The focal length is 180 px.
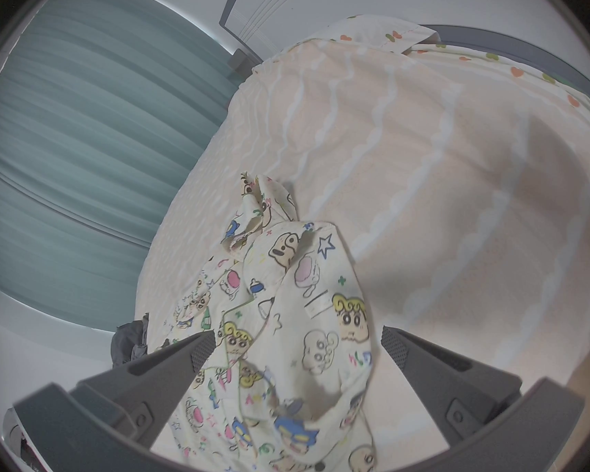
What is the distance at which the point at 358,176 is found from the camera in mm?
189

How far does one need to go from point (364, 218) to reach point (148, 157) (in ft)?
5.186

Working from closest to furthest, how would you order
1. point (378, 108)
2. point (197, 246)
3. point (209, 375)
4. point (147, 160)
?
1. point (378, 108)
2. point (209, 375)
3. point (197, 246)
4. point (147, 160)

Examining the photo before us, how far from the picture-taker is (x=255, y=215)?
0.212 meters

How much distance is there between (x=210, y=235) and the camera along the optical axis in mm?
395

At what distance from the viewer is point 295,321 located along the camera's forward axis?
164mm

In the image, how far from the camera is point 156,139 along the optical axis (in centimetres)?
100.9

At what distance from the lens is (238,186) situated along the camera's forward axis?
37.0 centimetres

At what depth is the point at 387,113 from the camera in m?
0.167

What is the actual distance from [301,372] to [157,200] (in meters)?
1.663

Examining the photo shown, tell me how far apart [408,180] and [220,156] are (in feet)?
2.217

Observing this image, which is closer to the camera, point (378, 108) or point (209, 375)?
point (378, 108)

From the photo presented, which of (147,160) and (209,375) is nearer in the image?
(209,375)

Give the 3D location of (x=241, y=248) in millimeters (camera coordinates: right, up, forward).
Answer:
(-76, -18, 246)

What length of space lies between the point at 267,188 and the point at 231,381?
259 millimetres

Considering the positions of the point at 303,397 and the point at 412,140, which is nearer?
the point at 303,397

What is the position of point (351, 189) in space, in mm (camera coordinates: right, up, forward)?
(63, 51, 188)

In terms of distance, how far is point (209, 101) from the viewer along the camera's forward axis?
1094mm

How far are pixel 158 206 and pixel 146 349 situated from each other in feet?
3.860

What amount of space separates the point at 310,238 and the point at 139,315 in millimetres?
1274

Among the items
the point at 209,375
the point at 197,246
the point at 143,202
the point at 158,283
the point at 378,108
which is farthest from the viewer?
the point at 143,202

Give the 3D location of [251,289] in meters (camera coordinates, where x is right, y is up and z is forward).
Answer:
(-0.051, -0.062, 0.199)

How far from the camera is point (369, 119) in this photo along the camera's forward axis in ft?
0.613
